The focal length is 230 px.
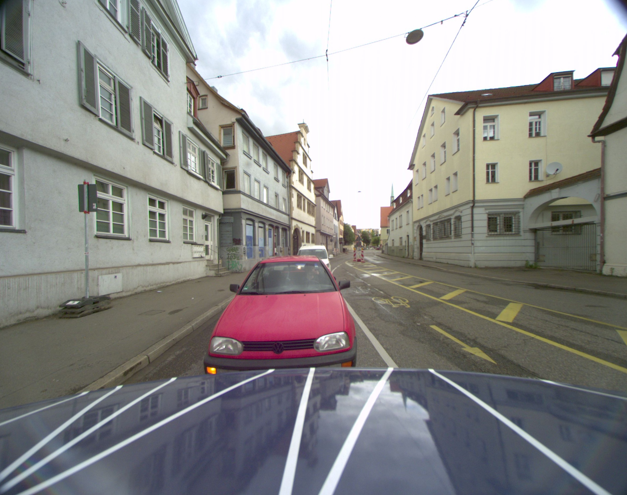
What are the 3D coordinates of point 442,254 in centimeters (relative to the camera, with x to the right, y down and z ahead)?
(1102, 67, 1987)

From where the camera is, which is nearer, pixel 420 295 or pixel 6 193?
pixel 6 193

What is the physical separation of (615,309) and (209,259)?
15.4 m

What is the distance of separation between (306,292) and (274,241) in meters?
16.6

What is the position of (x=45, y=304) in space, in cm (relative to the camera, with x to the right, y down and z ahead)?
(-568, 122, 485)

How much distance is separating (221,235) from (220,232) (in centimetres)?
20

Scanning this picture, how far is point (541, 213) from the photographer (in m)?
14.4

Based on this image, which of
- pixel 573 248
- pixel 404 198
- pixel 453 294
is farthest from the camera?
pixel 404 198

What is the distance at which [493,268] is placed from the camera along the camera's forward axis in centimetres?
1537

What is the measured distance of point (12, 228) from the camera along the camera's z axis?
451cm

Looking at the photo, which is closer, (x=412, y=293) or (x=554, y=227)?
(x=412, y=293)

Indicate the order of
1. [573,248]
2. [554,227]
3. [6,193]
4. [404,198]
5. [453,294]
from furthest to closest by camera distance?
[404,198] > [573,248] > [554,227] > [453,294] > [6,193]

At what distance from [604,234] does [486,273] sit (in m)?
4.81

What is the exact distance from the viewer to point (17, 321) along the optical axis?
4.35 meters

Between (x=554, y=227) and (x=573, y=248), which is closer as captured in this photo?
(x=554, y=227)

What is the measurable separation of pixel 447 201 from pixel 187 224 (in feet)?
61.2

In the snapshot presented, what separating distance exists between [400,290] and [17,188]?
34.0ft

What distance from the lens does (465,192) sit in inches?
638

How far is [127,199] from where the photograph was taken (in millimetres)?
7275

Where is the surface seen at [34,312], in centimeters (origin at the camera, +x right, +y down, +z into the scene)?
(-568, 132, 464)

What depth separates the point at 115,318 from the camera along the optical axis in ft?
17.4

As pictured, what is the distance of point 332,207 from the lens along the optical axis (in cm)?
4680

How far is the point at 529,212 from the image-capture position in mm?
14911
